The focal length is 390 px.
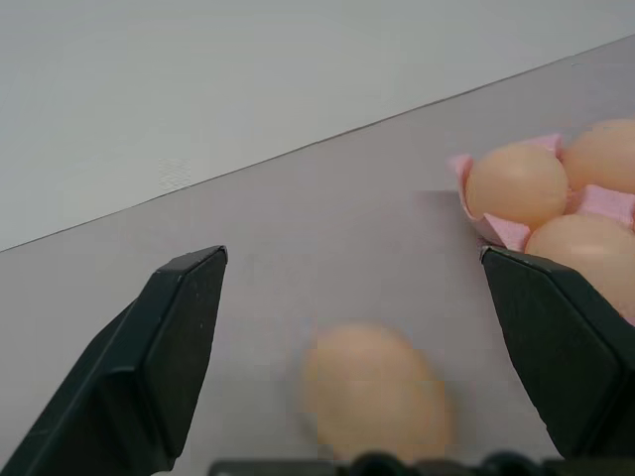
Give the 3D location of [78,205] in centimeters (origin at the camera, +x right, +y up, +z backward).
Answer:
(-12.4, 1.8, -20.1)

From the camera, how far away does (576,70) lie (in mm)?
288

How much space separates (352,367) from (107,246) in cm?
13.7

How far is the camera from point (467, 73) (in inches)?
11.10

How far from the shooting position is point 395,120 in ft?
0.810

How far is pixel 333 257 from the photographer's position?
0.180 metres

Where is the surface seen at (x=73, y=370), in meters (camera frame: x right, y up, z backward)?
(-0.038, -0.021, -0.060)

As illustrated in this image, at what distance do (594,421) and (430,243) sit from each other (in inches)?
4.86

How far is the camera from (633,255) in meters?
0.131

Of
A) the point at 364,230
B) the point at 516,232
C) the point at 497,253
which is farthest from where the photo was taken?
the point at 364,230

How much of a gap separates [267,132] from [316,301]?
12.1 cm

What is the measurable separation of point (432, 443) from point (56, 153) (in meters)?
0.240

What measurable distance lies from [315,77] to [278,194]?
11.2cm

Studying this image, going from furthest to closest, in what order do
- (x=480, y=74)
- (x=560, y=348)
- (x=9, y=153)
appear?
(x=480, y=74) > (x=9, y=153) > (x=560, y=348)

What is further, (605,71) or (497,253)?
(605,71)

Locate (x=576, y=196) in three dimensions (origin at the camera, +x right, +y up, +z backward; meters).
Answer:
(0.109, 0.018, -0.163)

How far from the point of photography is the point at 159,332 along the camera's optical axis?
0.208 feet

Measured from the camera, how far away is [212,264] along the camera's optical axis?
0.090m

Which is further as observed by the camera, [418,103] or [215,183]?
[418,103]

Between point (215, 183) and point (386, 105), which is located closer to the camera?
point (215, 183)

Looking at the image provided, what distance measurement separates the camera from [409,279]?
17.1cm

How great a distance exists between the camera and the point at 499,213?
0.156 metres
